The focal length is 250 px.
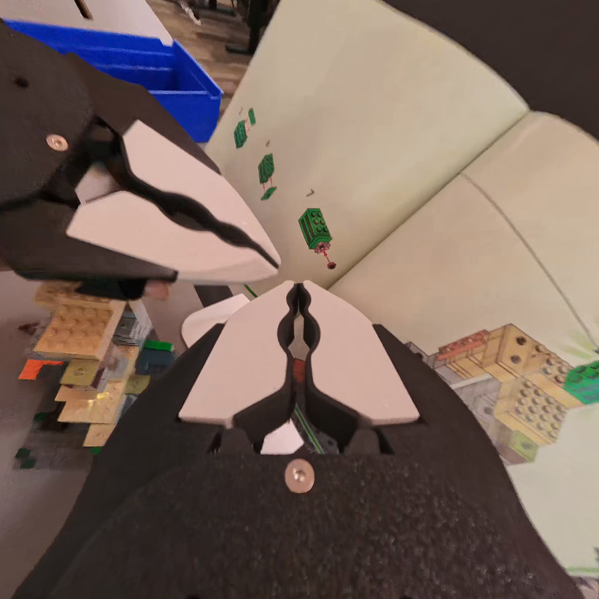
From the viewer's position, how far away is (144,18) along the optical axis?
66.3cm

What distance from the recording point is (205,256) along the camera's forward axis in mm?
119

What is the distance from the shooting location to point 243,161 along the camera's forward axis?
210 millimetres

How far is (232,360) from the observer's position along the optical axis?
3.14 inches

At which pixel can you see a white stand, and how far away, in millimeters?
(201, 319), 359 millimeters

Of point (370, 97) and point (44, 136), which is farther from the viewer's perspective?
point (370, 97)

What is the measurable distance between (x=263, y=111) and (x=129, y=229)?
0.156 metres

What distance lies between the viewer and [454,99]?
0.118m

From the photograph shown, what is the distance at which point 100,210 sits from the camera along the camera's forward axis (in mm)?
100

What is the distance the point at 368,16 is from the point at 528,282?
0.167 meters

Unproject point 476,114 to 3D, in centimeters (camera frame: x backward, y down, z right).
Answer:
(-11.5, -8.4, 8.1)

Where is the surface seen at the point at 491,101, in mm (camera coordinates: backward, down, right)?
(-111, -88, 85)

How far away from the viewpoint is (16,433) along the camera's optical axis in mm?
251

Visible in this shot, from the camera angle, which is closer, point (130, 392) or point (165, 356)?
point (130, 392)

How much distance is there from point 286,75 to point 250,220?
5.09 inches

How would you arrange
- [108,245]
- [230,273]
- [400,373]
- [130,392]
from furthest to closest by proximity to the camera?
1. [130,392]
2. [230,273]
3. [108,245]
4. [400,373]

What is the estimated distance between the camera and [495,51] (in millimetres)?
113

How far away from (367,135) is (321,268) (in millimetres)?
81

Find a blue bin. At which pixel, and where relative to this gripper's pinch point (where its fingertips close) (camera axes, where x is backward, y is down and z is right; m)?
(162, 77), offset (-0.438, -0.505, -0.318)
